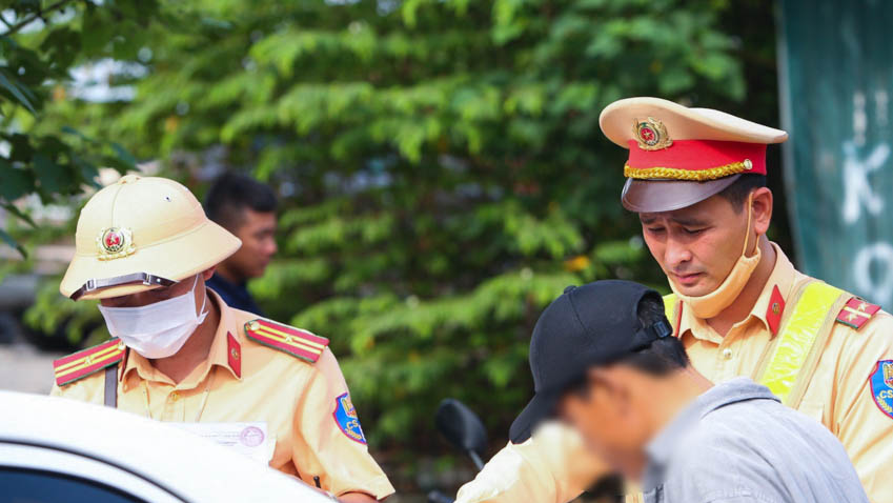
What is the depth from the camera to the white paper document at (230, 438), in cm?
498.8
